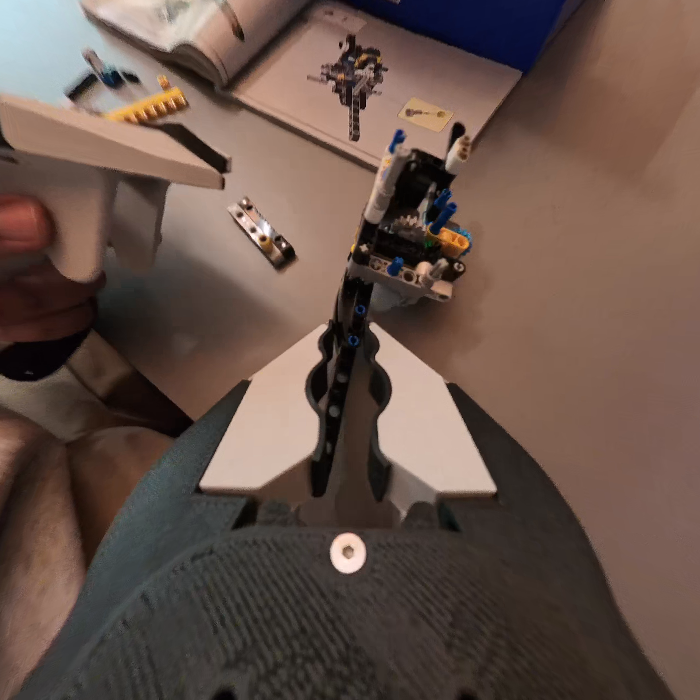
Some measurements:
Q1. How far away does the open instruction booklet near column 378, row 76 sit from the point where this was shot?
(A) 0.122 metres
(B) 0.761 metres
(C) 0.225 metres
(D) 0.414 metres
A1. C

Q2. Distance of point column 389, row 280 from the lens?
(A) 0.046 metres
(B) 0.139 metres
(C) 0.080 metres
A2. B

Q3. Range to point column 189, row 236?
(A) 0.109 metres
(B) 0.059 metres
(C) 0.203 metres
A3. C

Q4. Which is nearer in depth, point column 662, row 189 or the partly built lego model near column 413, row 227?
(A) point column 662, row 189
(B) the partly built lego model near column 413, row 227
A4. B

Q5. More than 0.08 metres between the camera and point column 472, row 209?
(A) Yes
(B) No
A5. A

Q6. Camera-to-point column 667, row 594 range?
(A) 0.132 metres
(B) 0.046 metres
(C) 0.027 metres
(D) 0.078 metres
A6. A

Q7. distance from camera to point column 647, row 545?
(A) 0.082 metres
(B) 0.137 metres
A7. B

